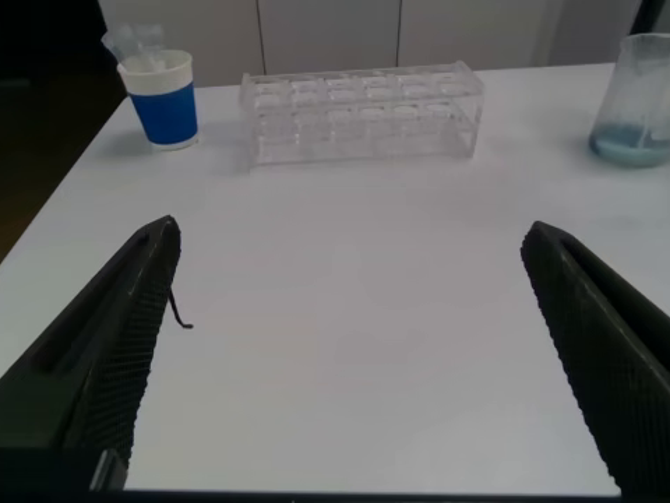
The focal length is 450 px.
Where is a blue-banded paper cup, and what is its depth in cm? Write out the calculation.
Location: (159, 88)
Endpoints: (133, 103), (193, 98)
Size in pixels = √((193 − 133)² + (103 − 98)²) = 60 px
Physical size ≈ 6.3 cm
Distance from the camera = focal length × physical size / size in pixels = 450 × 6.3 / 60 = 47.2 cm
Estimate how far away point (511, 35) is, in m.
1.087
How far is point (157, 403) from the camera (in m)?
0.275
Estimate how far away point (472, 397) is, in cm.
26.6
